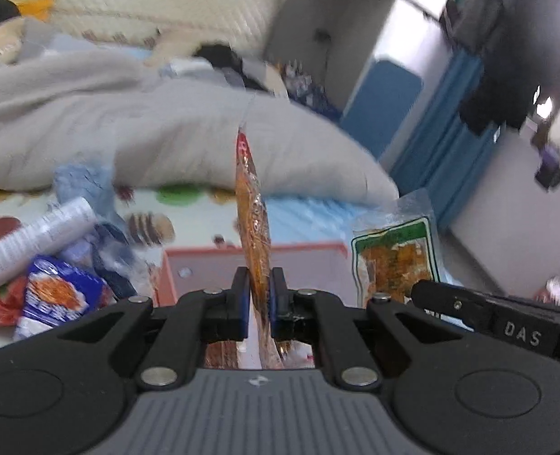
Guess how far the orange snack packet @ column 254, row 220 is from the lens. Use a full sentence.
The orange snack packet @ column 254, row 220 has a depth from the camera of 147 millimetres.
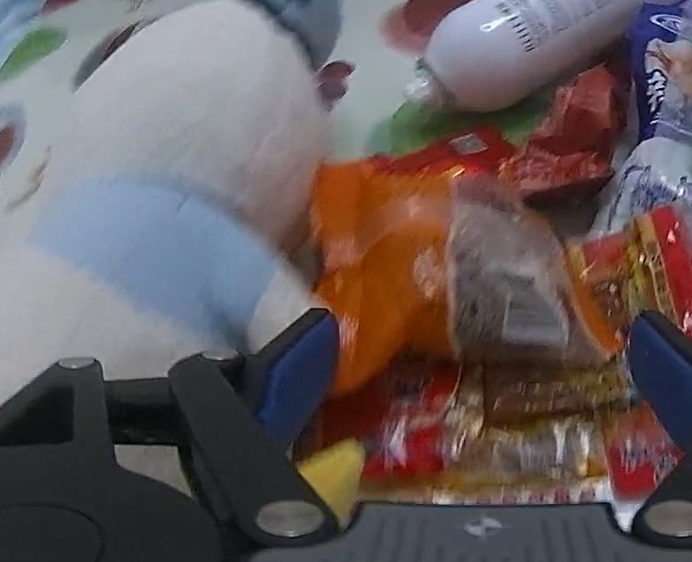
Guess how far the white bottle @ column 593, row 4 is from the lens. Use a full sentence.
The white bottle @ column 593, row 4 has a depth from the camera of 308 millimetres.
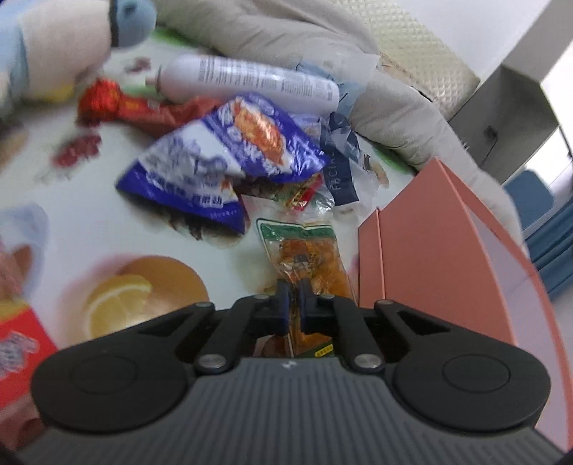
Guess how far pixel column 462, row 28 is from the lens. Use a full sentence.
Pixel column 462, row 28 has a depth from the camera of 1162 millimetres.
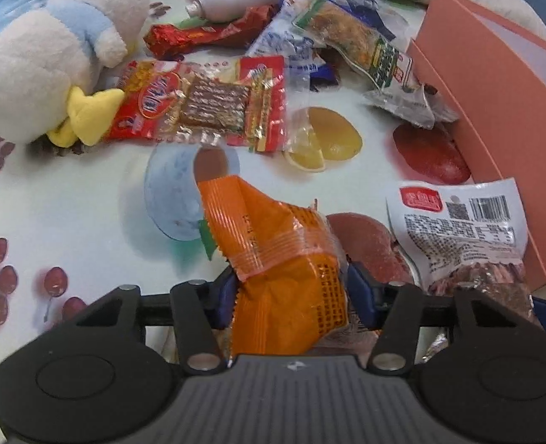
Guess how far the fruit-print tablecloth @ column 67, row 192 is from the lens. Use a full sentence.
The fruit-print tablecloth @ column 67, row 192 has a depth from the camera of 195 millimetres.
